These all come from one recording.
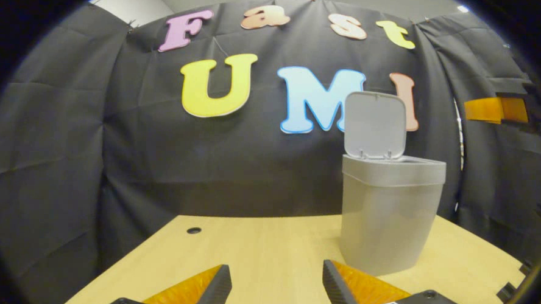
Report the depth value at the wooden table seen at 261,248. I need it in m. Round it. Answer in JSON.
{"result_m": 0.52}
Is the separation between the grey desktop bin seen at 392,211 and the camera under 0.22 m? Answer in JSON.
{"result": false}
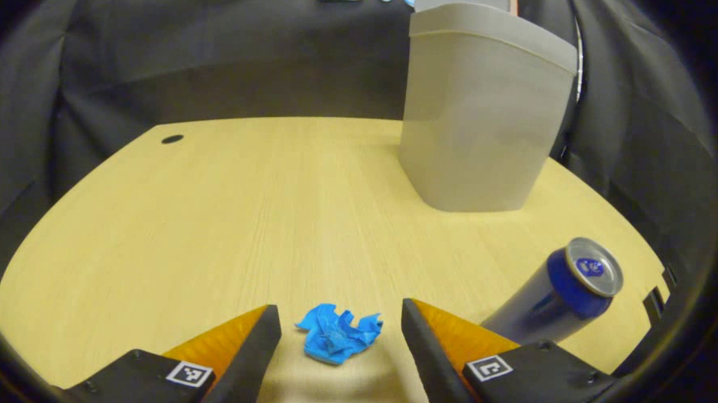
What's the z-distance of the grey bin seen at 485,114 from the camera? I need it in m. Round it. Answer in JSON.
{"result_m": 0.26}
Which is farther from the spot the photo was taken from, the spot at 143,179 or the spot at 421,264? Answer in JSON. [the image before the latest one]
{"result": "spot at 143,179"}
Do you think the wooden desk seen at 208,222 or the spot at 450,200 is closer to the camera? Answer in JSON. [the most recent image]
{"result": "wooden desk seen at 208,222"}
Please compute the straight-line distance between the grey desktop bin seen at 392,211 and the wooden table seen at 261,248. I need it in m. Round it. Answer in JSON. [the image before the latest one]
{"result_m": 0.40}
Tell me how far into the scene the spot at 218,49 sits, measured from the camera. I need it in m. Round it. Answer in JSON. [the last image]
{"result_m": 0.50}
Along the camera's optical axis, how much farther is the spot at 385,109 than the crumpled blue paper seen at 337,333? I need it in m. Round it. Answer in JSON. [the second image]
{"result_m": 0.52}
